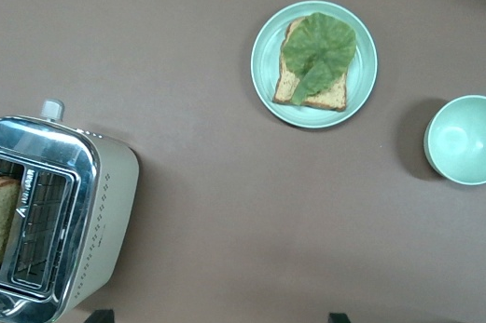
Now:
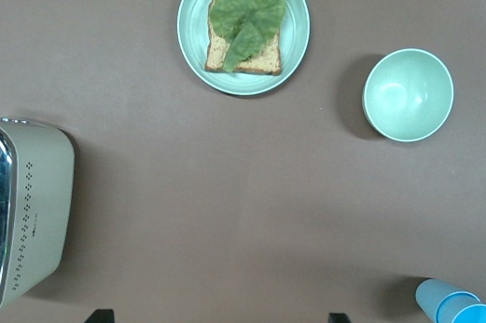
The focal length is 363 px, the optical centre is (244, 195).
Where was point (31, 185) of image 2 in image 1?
[105, 196]
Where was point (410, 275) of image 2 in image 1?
[462, 322]
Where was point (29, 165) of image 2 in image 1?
[107, 176]
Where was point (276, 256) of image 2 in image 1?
[325, 289]
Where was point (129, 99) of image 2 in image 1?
[196, 123]
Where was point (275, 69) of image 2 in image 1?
[341, 105]
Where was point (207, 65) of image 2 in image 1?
[275, 97]
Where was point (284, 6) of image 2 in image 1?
[354, 47]
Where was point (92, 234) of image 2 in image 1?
[145, 250]
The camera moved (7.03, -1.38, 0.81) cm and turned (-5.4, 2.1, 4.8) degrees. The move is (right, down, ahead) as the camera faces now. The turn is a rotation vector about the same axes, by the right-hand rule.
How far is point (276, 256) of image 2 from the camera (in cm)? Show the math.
In image 1: (325, 289)
Lens distortion: small
Without the rotation = (325, 289) rotated by (5.4, -2.1, -4.8) degrees = (316, 246)
Parallax in x = 316 − 276 = 40 px
Pixels from centre = 316 − 244 = 72 px
Depth = (focal length × move right − pixels from centre × move ahead) ÷ parallax = (363 × 7.03 − 72 × 0.81) ÷ 40 = (2551.89 − 58.32) ÷ 40 = 2493.57 ÷ 40 = 62.3 cm
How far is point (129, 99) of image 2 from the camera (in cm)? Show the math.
In image 1: (196, 123)
Lens distortion: small
Without the rotation = (196, 123) rotated by (5.4, -2.1, -4.8) degrees = (174, 91)
Parallax in x = 174 − 129 = 45 px
Pixels from centre = 174 − 244 = -70 px
Depth = (focal length × move right − pixels from centre × move ahead) ÷ parallax = (363 × 7.03 − (-70) × 0.81) ÷ 45 = (2551.89 − (-56.7)) ÷ 45 = 2608.59 ÷ 45 = 58.0 cm
